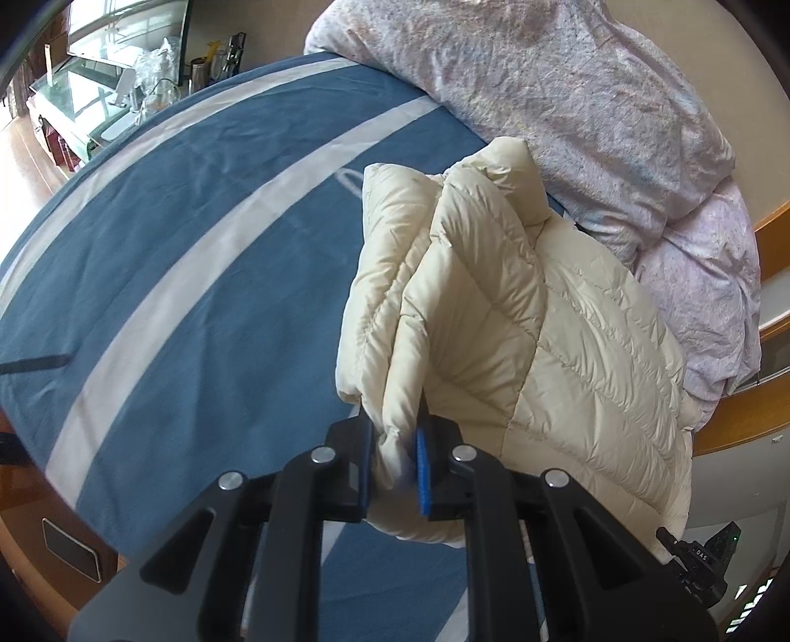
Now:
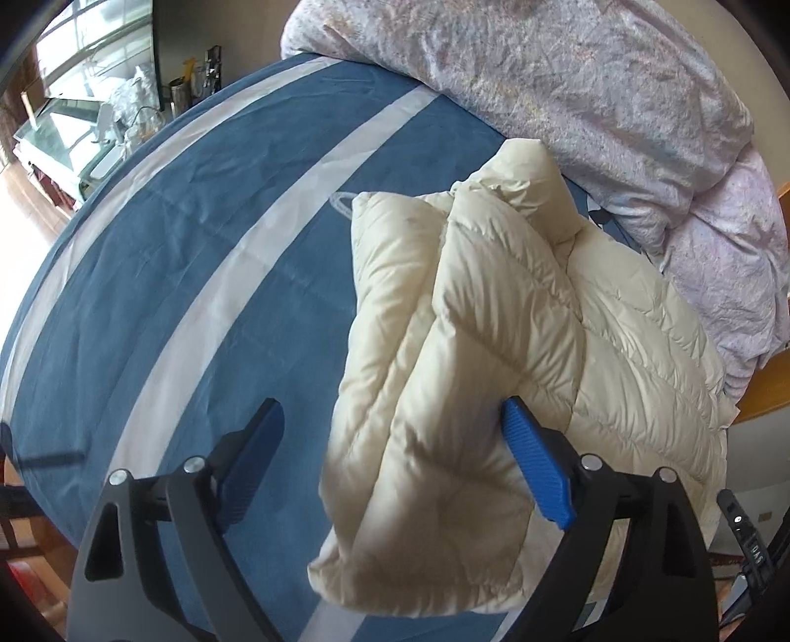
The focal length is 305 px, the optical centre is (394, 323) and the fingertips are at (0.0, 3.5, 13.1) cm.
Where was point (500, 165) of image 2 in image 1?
[489, 153]
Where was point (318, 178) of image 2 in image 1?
[326, 155]
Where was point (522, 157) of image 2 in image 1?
[507, 150]
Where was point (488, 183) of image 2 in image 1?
[477, 165]
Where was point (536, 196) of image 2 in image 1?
[515, 181]
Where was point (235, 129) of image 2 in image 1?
[259, 104]
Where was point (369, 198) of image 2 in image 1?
[379, 166]
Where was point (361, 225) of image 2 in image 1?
[373, 182]
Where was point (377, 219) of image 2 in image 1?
[389, 176]
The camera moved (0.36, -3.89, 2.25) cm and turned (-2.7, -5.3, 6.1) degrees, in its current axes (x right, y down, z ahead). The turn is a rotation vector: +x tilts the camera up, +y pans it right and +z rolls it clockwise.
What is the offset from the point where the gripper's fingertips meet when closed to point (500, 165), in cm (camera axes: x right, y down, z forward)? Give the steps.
In image 1: (489, 153)
Lens distortion: too large to triangulate
Estimated depth ≈ 15.2 cm
Right of the camera ≈ 6.2 cm
Down from the camera ≈ -9.2 cm
From the fingertips = (right, down, depth) − fingertips = (6.2, -9.2, 15.2) − (0.0, 3.5, 13.1) = (6.2, -12.7, 2.1) cm
Between the fingers? no
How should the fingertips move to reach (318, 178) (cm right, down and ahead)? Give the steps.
In image 1: (326, 155)
Lens distortion: too large to triangulate
Estimated depth ≈ 19.0 cm
Right of the camera ≈ -5.3 cm
Down from the camera ≈ -10.1 cm
From the fingertips = (right, down, depth) − fingertips = (-5.3, -10.1, 19.0) − (0.0, 3.5, 13.1) = (-5.3, -13.6, 5.9) cm
Between the fingers? no
